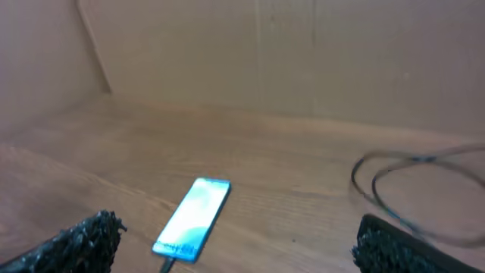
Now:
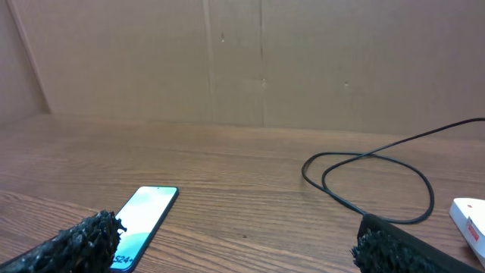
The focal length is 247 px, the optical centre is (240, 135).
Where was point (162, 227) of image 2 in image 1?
[218, 223]
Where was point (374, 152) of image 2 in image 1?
[433, 156]
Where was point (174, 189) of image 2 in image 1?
[227, 184]
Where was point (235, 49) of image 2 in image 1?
[286, 38]
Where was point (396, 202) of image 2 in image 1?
[454, 220]
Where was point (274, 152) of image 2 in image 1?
[323, 149]
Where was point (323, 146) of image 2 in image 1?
[375, 145]
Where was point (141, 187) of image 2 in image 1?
[197, 180]
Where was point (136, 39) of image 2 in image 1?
[186, 26]
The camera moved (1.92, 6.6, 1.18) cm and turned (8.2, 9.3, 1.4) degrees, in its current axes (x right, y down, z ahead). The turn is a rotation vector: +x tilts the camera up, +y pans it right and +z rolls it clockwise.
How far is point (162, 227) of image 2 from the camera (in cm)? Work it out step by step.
In image 1: (218, 223)
Lens distortion: small
Corrected for the turn = (218, 223) rotated by (-8.2, -9.3, -1.4) degrees = (177, 270)
Shift in y = 270 − 227 = 43 px
Pixels from centre = 270 − 135 = 135 px
Depth = (focal length × move down − pixels from centre × move ahead) / shift = (247 × 6.6 − 135 × 1.18) / 43 = (1630.2 − 159.3) / 43 = 1470.9 / 43 = 34.2 cm
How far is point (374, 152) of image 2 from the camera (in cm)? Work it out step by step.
In image 1: (433, 156)
Lens distortion: small
Corrected for the turn = (433, 156) rotated by (-8.2, -9.3, -1.4) degrees = (379, 184)
Shift in y = 184 − 152 = 32 px
Pixels from centre = 184 − 135 = 49 px
Depth = (focal length × move down − pixels from centre × move ahead) / shift = (247 × 6.6 − 49 × 1.18) / 32 = (1630.2 − 57.82) / 32 = 1572.38 / 32 = 49.1 cm
